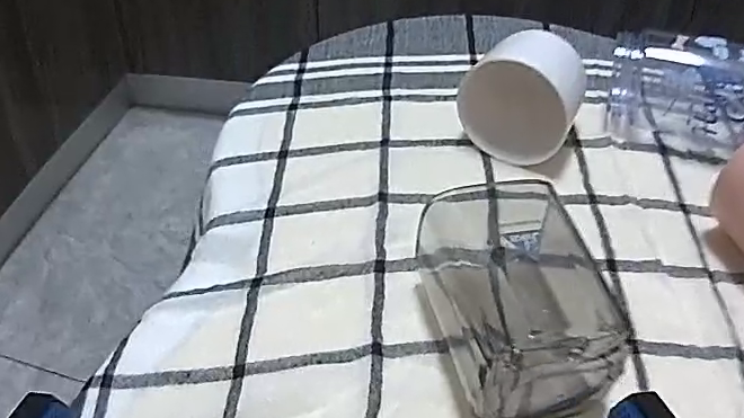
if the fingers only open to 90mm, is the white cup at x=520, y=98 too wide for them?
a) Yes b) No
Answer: b)
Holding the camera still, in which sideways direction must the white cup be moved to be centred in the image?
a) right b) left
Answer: b)
